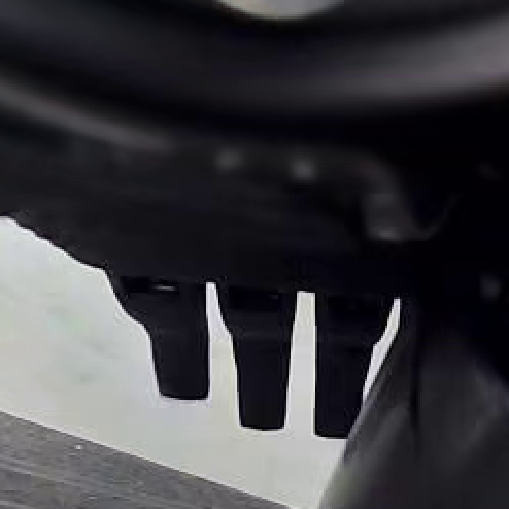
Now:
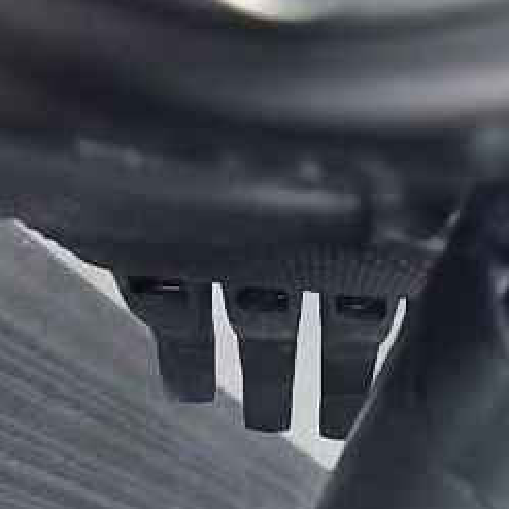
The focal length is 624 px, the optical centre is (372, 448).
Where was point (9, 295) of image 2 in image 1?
[73, 500]
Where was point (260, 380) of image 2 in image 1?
on the gripper
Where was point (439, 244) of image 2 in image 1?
on the gripper
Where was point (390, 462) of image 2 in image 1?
on the gripper
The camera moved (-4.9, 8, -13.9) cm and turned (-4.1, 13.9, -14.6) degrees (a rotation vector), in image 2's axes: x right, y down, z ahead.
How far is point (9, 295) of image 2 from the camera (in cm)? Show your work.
Same point in image 1: (73, 500)
Lens distortion: small
With the camera's turn undone = (73, 500) rotated by (4.1, -13.9, 14.6) degrees = (-140, 349)
Parallax in x = -140 − 9 = -149 px
Pixels from centre = -140 − 372 = -512 px
Depth = (focal length × move right − pixels from centre × move ahead) ÷ parallax = (624 × (-4.9) − (-512) × (-13.9)) ÷ (-149) = (-3057.6 − 7116.8) ÷ (-149) = -10174.4 ÷ (-149) = 68.3 cm
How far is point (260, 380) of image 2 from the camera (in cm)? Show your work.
Same point in image 1: it moves with the camera, so can't triangulate
Depth ≈ 14.9 cm
